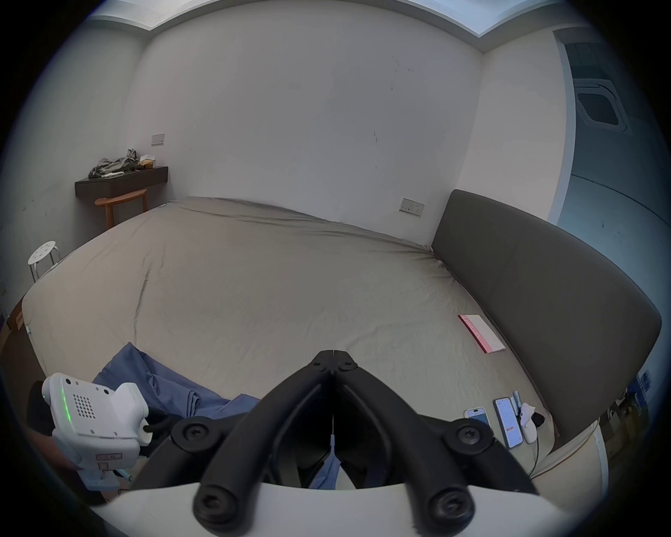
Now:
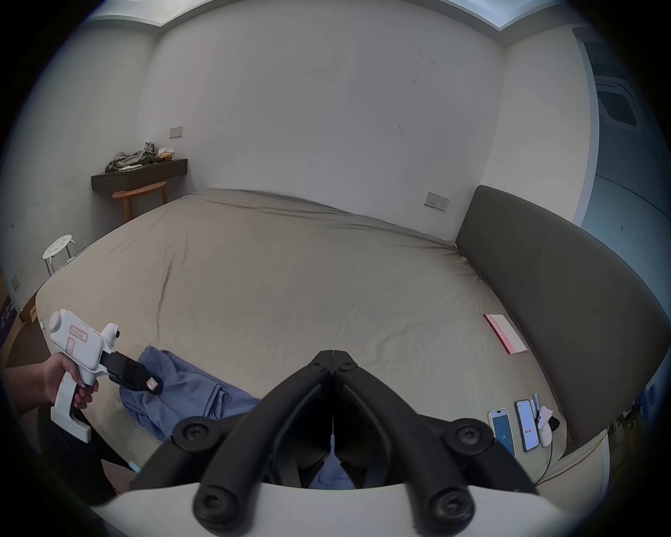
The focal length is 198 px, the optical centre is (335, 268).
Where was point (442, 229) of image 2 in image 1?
[418, 234]
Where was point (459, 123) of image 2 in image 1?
[434, 129]
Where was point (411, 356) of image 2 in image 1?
[381, 358]
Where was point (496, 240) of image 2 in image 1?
[471, 242]
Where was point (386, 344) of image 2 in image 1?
[355, 346]
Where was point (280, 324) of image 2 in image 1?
[250, 328]
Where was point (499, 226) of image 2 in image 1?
[473, 229]
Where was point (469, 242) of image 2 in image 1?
[444, 246]
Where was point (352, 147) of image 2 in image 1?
[327, 155]
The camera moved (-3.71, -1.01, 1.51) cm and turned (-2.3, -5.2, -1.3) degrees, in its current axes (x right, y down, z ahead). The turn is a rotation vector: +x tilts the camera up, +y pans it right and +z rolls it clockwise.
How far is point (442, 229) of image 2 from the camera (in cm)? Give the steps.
In image 1: (418, 234)
Lens distortion: too large to triangulate
Depth ≈ 133.4 cm
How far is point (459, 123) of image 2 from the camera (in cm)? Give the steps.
In image 1: (434, 129)
Lens distortion: too large to triangulate
Depth ≈ 92.6 cm
